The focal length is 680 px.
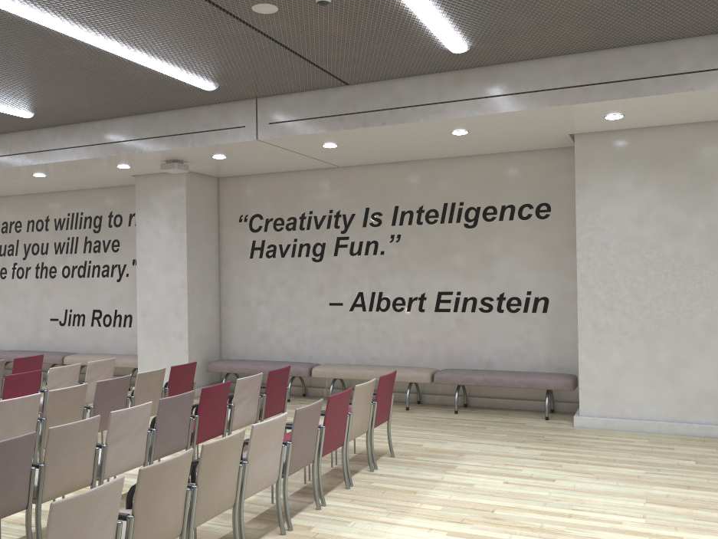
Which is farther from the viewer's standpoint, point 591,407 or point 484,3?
point 591,407

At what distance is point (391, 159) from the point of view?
9.67 m

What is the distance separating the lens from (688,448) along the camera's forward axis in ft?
23.2

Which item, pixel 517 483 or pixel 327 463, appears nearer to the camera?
pixel 517 483

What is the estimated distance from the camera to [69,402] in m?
6.16

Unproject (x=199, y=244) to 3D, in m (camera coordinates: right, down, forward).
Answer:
(-2.53, -0.40, 10.76)

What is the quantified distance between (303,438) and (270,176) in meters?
6.42

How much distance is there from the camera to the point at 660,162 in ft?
25.6

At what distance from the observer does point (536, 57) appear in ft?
22.3

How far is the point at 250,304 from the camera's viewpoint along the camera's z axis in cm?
1099

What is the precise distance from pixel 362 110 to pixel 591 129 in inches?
105

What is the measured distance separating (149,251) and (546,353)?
6.21m

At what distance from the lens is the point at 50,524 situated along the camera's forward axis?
2.97 metres

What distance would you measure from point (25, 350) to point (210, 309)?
4192 millimetres

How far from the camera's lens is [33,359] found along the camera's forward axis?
28.5 ft

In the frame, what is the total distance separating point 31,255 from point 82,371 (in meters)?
2.49

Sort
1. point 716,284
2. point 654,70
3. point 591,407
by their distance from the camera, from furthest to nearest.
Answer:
point 591,407 > point 716,284 > point 654,70

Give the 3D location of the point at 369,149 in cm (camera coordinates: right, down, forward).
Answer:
(14, -157, 888)

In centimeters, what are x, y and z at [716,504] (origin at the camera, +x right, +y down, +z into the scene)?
(284, 186, 540)

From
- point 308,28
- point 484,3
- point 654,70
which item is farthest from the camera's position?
point 654,70

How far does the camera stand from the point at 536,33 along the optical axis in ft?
20.0

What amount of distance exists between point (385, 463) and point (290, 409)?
2998 millimetres

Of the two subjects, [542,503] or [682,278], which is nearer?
[542,503]
